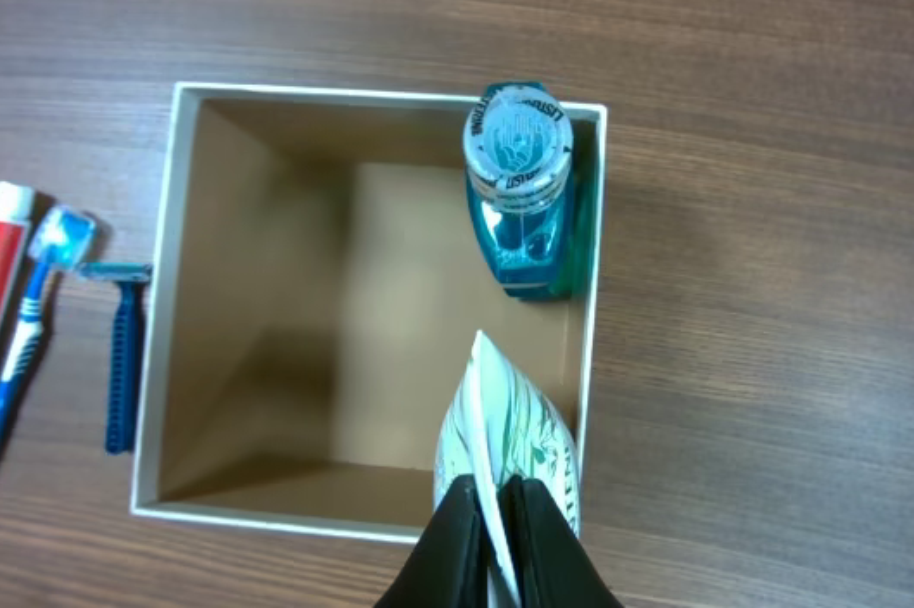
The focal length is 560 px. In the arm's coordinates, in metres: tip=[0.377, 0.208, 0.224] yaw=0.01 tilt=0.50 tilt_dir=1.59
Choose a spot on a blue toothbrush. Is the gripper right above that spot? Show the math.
Blue toothbrush: at (59, 242)
Where the gripper would land: (513, 382)
Offset right in the picture ≈ -0.270 m
Offset up in the picture ≈ 0.080 m
Picture right, in the arm's axes = (cos(yaw), sin(yaw)) = (cos(0.01), sin(0.01)) = (1.000, 0.010)
Picture up, in the arm's axes = (-sin(yaw), cos(yaw)) = (-0.010, 1.000)
Move = offset right × picture right + offset up × picture up = -0.270 × (1.000, 0.010) + 0.080 × (-0.010, 1.000) = (-0.271, 0.077) m
New position = tip + move = (0.377, 0.208) + (-0.271, 0.077) = (0.106, 0.285) m
Length of the move = √((-0.271)² + 0.077²) = 0.282 m
Lined up (within 0.02 m)? 0.282 ≥ 0.02, so no
